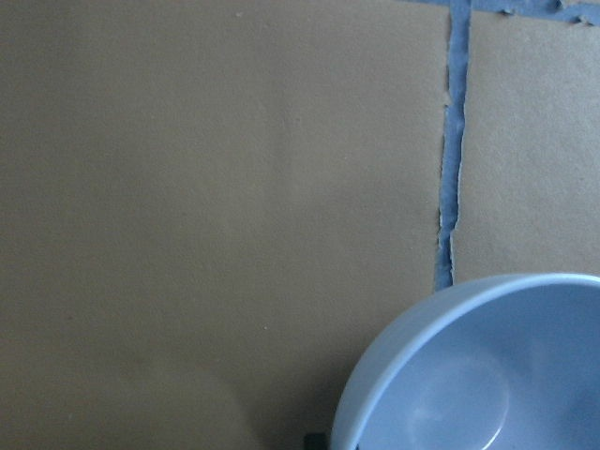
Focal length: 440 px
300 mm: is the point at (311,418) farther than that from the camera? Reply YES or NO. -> NO
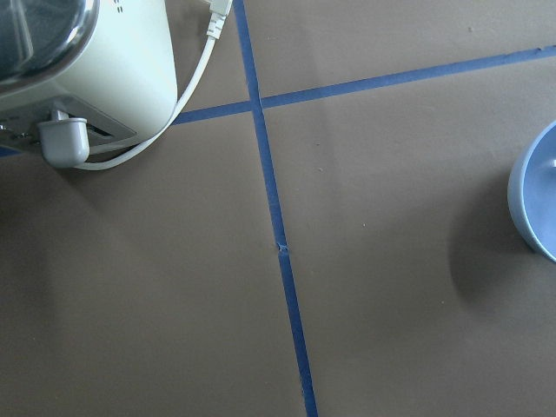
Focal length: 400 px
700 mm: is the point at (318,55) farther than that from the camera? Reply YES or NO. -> NO
